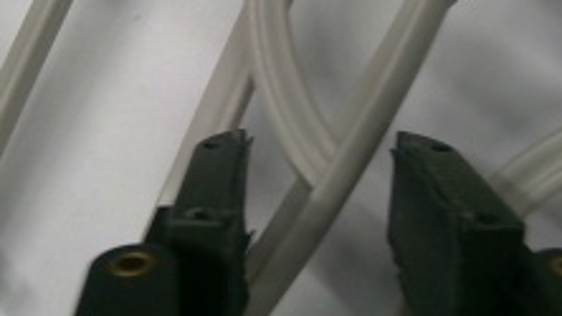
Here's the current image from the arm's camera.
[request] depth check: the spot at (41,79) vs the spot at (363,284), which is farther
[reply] That's the spot at (41,79).
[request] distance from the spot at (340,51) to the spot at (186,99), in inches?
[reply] I'd say 1.7 inches.
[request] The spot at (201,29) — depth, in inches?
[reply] Its depth is about 6.0 inches.
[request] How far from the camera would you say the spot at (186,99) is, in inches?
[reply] Around 5.8 inches.
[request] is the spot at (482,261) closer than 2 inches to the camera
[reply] No
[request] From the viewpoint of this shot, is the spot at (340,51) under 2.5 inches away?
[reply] No
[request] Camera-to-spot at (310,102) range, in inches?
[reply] Close to 3.6 inches.
